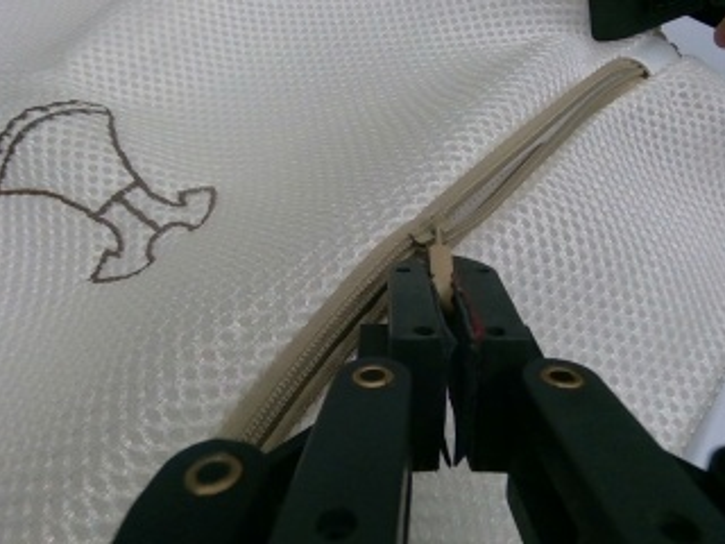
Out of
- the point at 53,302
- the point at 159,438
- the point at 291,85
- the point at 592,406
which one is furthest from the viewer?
the point at 291,85

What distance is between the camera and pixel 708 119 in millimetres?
168

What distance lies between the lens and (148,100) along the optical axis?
0.211 m

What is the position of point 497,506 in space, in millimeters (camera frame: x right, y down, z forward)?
(28, 48, 99)

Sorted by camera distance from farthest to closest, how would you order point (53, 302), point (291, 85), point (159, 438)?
point (291, 85) > point (53, 302) > point (159, 438)

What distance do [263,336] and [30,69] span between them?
0.190m

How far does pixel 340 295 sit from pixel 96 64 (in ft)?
0.589

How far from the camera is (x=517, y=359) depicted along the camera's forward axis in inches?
2.80

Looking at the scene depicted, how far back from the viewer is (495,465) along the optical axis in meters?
0.073

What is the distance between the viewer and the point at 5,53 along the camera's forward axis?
21.6cm

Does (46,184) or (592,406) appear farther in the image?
(46,184)

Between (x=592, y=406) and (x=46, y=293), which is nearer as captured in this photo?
(x=592, y=406)

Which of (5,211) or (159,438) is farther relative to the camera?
(5,211)

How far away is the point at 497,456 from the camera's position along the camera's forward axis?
0.239ft

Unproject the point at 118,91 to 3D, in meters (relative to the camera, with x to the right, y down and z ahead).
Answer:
(-0.101, -0.075, 0.209)

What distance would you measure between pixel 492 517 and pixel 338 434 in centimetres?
5.9

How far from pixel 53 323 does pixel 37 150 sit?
7.7cm

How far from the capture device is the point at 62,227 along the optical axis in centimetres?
17.5

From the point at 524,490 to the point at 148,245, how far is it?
15.0 cm

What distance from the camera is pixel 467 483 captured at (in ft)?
0.330

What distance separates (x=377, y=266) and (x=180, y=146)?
13.1 cm

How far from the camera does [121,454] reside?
0.091 m

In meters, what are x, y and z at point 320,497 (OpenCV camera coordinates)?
(-0.004, 0.022, 0.049)
